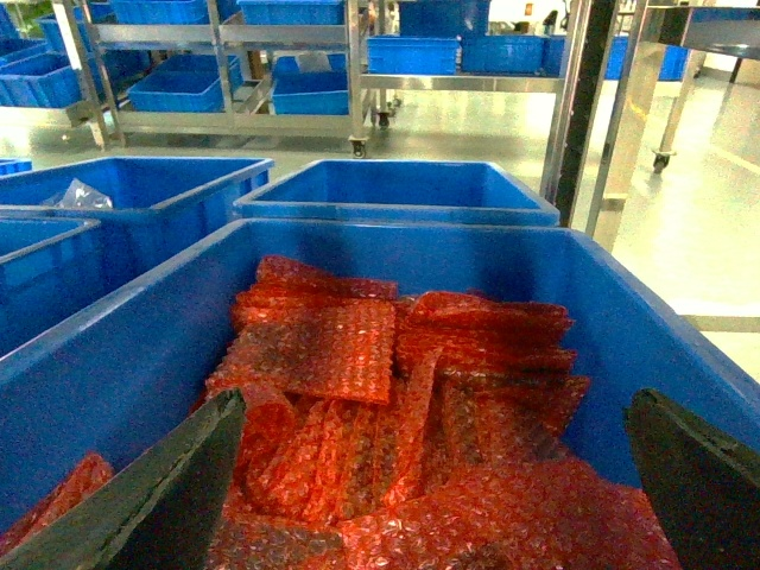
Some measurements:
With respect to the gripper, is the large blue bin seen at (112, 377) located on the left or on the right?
left
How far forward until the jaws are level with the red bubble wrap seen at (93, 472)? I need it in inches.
3.3 in
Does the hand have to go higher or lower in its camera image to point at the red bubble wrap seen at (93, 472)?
down
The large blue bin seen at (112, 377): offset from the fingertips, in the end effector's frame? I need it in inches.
6.7 in to the left, then 4.3 in down, then 5.3 in forward
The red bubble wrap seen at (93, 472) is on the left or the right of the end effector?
left
